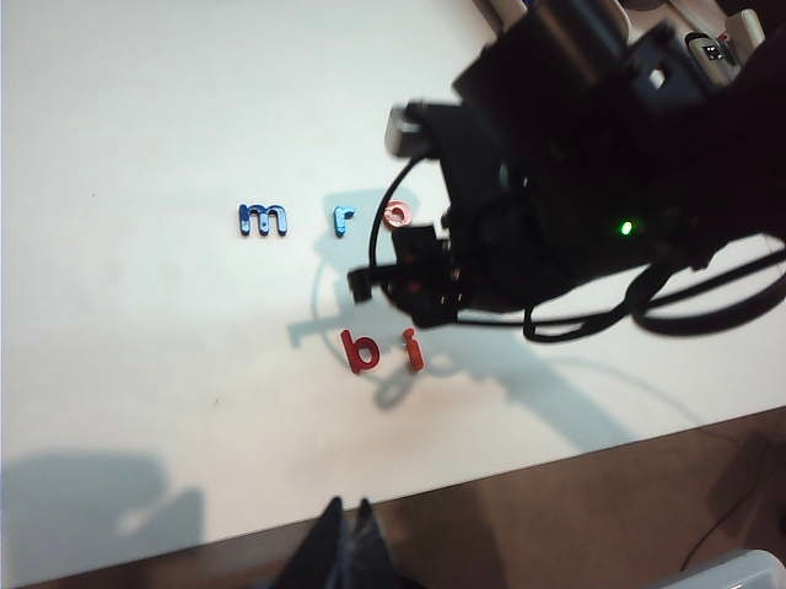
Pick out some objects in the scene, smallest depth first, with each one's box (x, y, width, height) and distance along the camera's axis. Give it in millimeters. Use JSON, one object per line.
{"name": "red letter b", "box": [340, 330, 39, 44], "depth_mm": 402}
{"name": "red letter i", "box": [403, 328, 22, 44], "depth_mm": 415}
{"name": "dark blue letter m", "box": [238, 205, 49, 31], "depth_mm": 418}

